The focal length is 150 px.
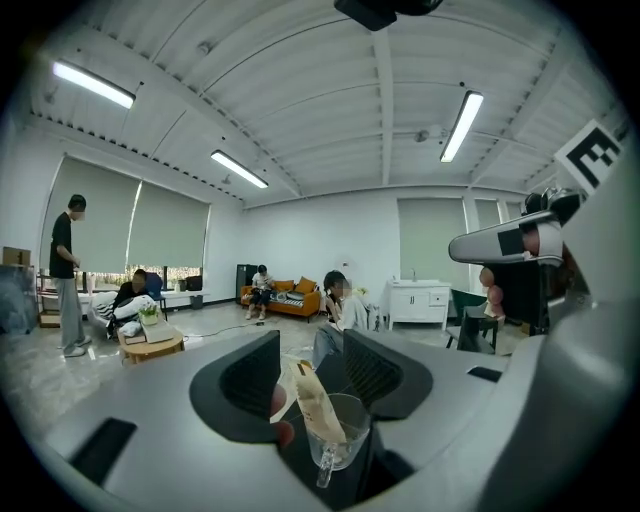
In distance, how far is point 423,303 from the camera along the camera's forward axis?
2058mm

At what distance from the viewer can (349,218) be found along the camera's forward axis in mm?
3065

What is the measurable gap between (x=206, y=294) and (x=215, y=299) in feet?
1.166

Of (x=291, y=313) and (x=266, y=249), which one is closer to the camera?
(x=291, y=313)

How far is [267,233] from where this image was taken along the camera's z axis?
3.714 meters

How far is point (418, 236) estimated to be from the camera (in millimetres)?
2661

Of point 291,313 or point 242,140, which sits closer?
point 242,140

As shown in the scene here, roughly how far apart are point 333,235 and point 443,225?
2327 millimetres

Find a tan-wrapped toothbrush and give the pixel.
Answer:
(312, 397)

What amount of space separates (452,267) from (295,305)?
3176 mm

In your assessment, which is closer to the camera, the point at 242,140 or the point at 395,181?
the point at 242,140

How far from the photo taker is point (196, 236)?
2959 millimetres

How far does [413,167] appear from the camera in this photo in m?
2.257

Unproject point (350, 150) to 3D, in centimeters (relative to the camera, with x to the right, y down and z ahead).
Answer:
(54.2, -167.5, 206.3)

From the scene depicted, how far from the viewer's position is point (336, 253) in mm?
3095

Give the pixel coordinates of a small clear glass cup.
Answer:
(348, 449)

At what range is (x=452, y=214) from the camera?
8.014 ft

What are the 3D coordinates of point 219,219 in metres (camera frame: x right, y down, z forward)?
(-2.458, -0.939, 3.400)

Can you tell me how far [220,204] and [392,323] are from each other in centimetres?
458.4
